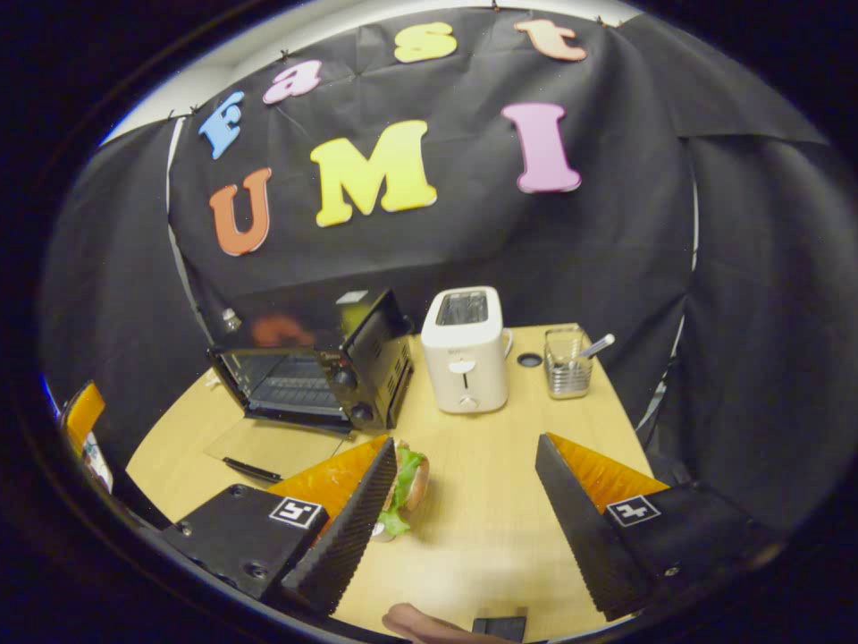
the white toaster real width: 134 mm
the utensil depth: 476 mm
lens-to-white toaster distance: 426 mm
